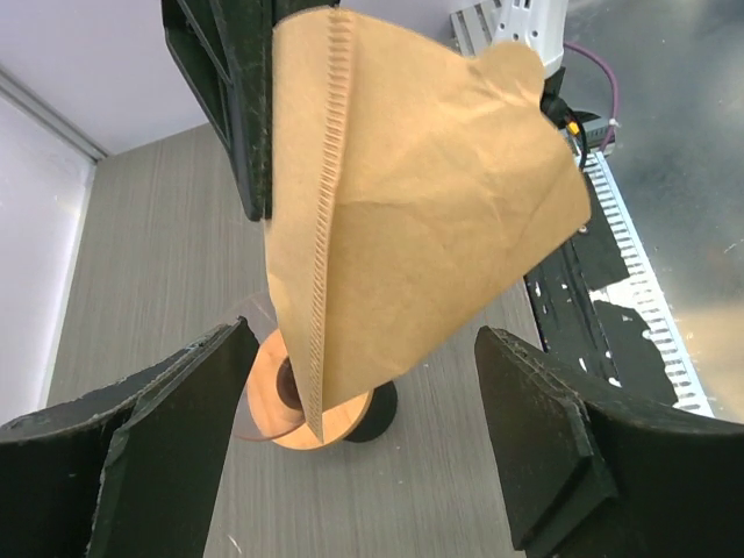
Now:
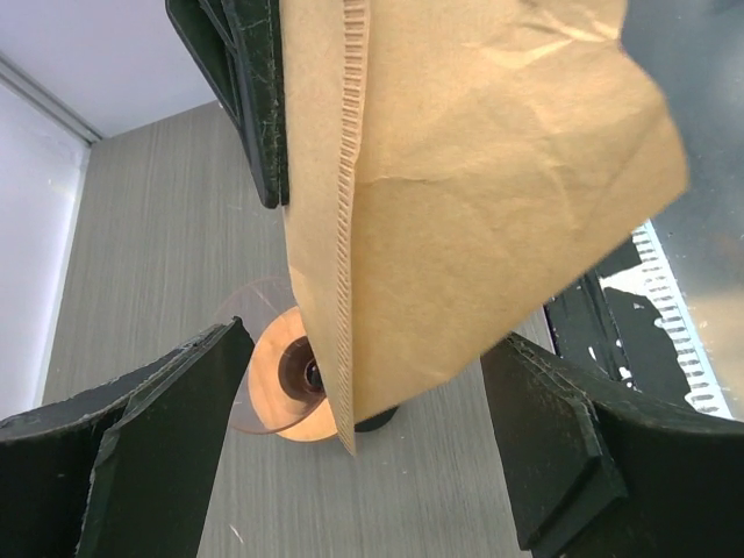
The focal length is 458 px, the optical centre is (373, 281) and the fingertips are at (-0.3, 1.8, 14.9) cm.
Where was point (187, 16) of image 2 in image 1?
[185, 49]
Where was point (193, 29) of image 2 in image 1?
[190, 61]
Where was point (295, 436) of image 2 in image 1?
[292, 444]
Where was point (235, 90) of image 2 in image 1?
[226, 117]
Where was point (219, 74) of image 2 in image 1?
[212, 102]
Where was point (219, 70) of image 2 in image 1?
[212, 98]
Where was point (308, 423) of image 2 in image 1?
[304, 431]
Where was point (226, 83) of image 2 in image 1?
[217, 110]
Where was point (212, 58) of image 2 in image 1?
[205, 86]
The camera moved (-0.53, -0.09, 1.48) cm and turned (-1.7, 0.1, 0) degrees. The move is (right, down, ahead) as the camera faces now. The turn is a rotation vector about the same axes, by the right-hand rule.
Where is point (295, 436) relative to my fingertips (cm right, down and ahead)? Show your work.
Same point in image 1: (292, 444)
Lens distortion: small
With the camera's turn undone = (292, 444) rotated by (1.7, -0.1, 0) degrees = (292, 429)
Parallax in y = 429 - 436 = -7 px, too small to triangulate
Depth ≈ 37.3 cm
Right of the camera = (x - centre x) * depth / focal length = (295 - 373) * 37.3 / 458 = -6.4 cm
Down from the camera = (y - centre y) * depth / focal length = (436 - 281) * 37.3 / 458 = 12.6 cm
From the fingertips = (right, down, depth) - fingertips = (-6.4, 12.6, 37.3) - (-0.3, 1.8, 14.9) = (-6.1, 10.8, 22.4) cm
Would the fingertips close on that exact spot? no
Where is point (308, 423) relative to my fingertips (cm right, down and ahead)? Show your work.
Same point in image 1: (304, 431)
Lens distortion: small
With the camera's turn undone = (304, 431) rotated by (1.7, -0.1, 0) degrees = (304, 416)
Parallax in y = 416 - 423 = -7 px, too small to triangulate
Depth ≈ 37.2 cm
Right of the camera = (x - centre x) * depth / focal length = (308 - 373) * 37.2 / 458 = -5.3 cm
Down from the camera = (y - centre y) * depth / focal length = (423 - 281) * 37.2 / 458 = 11.5 cm
From the fingertips = (right, down, depth) - fingertips = (-5.3, 11.5, 37.2) - (-0.3, 1.8, 14.9) = (-5.0, 9.7, 22.3) cm
Would the fingertips close on that exact spot? no
